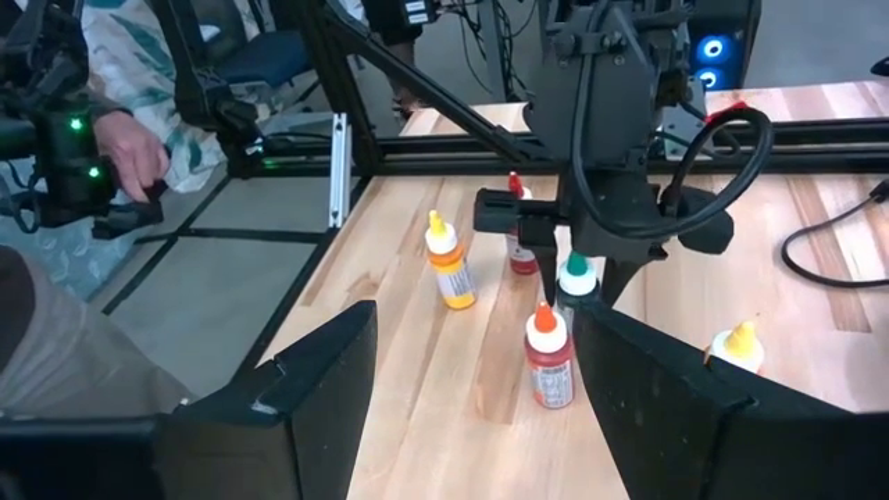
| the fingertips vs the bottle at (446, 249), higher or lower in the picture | lower |
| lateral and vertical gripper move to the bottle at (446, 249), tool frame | left 0.008m / down 0.091m |
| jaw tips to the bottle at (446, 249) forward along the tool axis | 0.288m |
